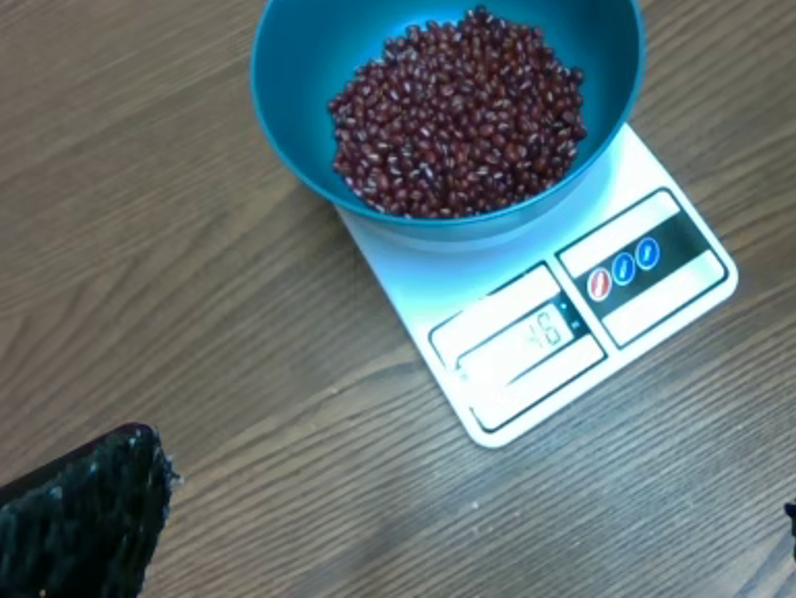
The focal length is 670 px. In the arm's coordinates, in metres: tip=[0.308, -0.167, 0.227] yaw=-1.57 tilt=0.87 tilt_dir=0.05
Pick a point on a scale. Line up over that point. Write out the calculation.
Scale: pixel (542, 340)
Where the gripper would land: (520, 505)
Error right in the picture ~ 0.012 m
Error up in the picture ~ 0.073 m
Picture right, in the arm's axes = (cos(yaw), sin(yaw)) = (cos(-1.57), sin(-1.57)) = (0.001, -1.000)
Picture up, in the arm's axes = (-sin(yaw), cos(yaw)) = (1.000, 0.001)
Move = error right * picture right + error up * picture up = 0.012 * (0.001, -1.000) + 0.073 * (1.000, 0.001) = (0.073, -0.012) m
New position = tip + move = (0.308, -0.167) + (0.073, -0.012) = (0.381, -0.179) m
Length of the move = sqrt(0.073**2 + (-0.012)**2) = 0.074 m
Lined up before the move (within 0.02 m)? 0.074 >= 0.02, so no
